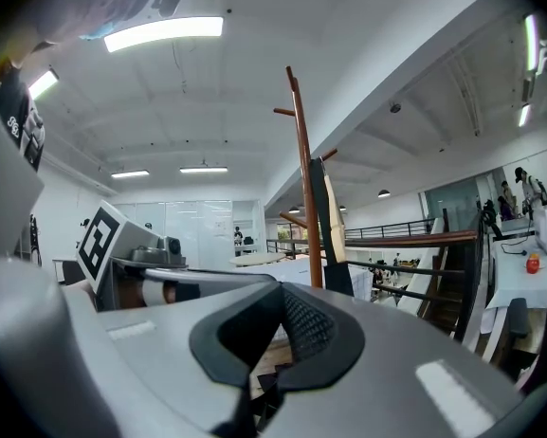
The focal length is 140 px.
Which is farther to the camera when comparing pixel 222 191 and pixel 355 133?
pixel 222 191

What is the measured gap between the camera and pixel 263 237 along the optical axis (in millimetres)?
4588

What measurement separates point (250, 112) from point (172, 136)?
214.4cm

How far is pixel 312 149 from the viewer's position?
68.68 inches

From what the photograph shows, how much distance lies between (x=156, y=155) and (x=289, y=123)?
392.8cm

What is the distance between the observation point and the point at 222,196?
4.435 metres

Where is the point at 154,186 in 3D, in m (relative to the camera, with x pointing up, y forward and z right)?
(1.043, 3.968, -3.976)

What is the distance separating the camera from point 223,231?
14.113 feet

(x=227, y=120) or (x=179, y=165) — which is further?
(x=179, y=165)

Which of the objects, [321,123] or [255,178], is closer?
[321,123]

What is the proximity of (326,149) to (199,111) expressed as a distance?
270.0cm

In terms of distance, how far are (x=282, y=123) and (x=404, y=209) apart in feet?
18.449

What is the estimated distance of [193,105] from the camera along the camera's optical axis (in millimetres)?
2176

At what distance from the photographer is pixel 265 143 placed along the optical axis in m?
3.685

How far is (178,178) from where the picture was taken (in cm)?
417.6

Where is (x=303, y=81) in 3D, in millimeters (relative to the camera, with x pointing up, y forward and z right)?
(2239, 1704, 459)

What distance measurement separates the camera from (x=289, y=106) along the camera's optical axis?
7.390ft

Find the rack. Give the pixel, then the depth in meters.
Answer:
(303, 173), 0.378 meters
